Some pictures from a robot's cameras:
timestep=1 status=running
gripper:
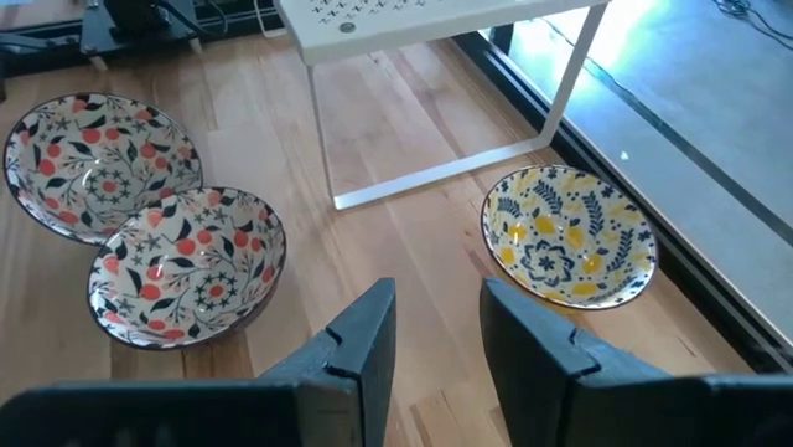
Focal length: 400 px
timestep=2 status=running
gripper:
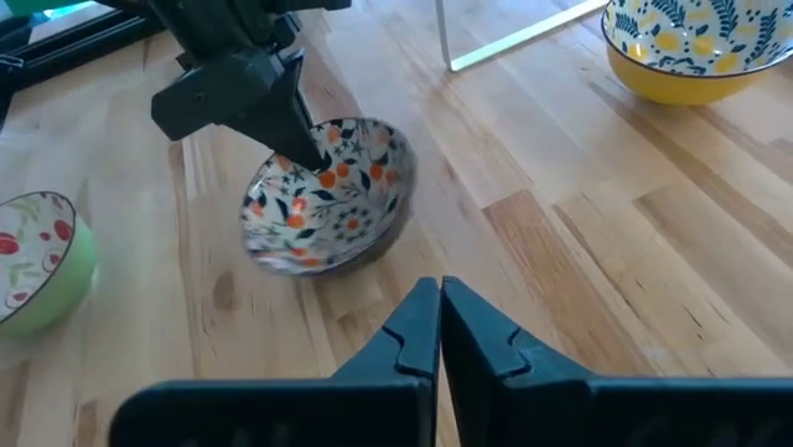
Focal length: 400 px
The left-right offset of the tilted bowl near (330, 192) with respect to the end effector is 6.5 cm to the left.
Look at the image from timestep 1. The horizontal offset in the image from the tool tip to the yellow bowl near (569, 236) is 12.1 cm to the right.
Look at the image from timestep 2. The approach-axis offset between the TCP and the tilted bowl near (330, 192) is 18.6 cm.
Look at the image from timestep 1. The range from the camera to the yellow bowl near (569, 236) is 32.3 cm.
